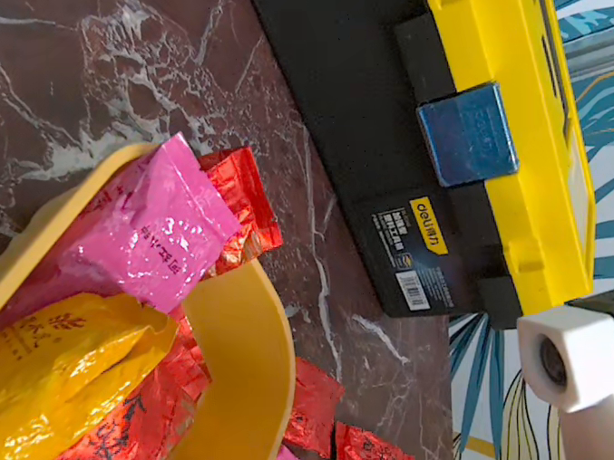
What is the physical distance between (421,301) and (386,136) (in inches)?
6.28

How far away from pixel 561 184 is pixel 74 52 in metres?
0.35

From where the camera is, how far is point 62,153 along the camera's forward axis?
1.003 ft

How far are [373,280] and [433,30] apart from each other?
0.23m

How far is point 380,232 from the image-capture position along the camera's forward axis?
1.810 ft

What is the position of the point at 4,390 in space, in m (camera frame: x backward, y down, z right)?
(-0.175, 0.046, -0.093)

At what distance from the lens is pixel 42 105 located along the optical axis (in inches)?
11.82

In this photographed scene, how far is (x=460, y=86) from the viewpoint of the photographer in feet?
1.46

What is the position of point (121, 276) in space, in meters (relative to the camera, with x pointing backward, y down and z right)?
(-0.245, 0.019, -0.077)

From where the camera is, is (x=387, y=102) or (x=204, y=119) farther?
(x=387, y=102)

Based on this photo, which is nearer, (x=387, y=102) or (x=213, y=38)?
(x=213, y=38)

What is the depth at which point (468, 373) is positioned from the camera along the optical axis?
0.80 m

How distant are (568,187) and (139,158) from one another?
13.86 inches

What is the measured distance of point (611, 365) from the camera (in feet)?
0.72

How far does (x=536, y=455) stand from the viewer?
73.0cm

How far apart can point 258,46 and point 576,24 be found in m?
0.49

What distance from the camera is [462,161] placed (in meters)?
0.47

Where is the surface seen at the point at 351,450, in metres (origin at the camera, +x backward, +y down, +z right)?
(-0.478, 0.166, 0.034)

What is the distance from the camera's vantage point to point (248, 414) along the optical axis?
326 millimetres

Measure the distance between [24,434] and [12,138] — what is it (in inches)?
6.09
